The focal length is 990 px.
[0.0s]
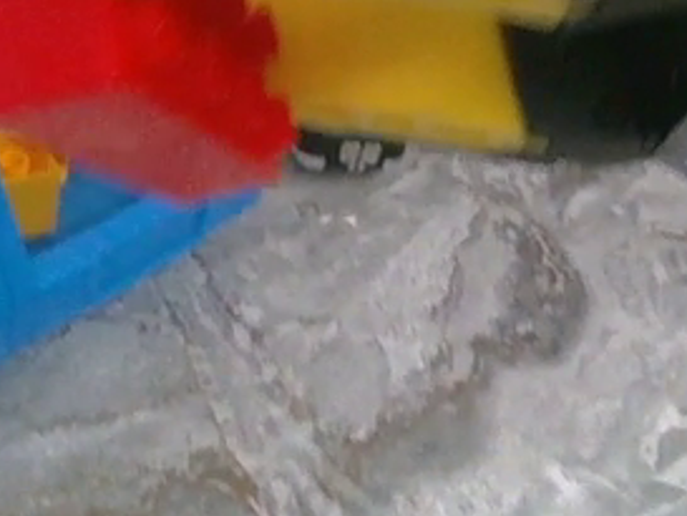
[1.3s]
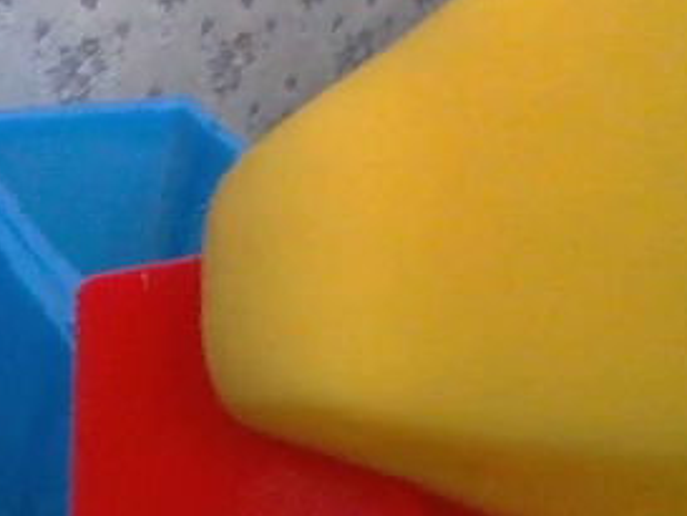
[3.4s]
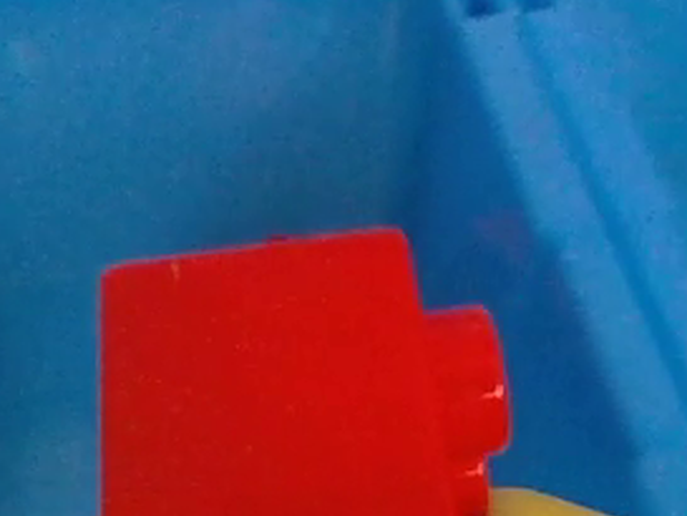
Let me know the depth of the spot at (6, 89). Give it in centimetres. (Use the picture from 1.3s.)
56.1 cm
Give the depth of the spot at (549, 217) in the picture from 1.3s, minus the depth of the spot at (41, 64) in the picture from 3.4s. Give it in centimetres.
-16.0 cm
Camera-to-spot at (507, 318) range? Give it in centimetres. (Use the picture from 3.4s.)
18.2 cm
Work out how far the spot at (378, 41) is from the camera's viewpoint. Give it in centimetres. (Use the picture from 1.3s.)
74.7 cm
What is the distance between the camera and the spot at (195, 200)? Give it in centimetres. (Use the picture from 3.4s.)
25.3 cm
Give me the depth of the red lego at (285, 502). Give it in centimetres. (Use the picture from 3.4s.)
5.7 cm
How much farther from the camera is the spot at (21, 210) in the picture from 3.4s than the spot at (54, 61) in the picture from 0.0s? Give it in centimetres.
13.2 cm
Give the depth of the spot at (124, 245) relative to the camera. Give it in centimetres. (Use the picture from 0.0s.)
41.8 cm
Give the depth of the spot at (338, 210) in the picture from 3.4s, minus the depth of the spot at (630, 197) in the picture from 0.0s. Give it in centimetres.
-36.2 cm
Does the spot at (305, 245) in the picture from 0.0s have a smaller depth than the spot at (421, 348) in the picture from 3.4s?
No
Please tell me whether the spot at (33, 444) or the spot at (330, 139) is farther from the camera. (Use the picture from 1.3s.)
The spot at (33, 444)
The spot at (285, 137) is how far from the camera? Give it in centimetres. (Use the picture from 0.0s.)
15.8 cm
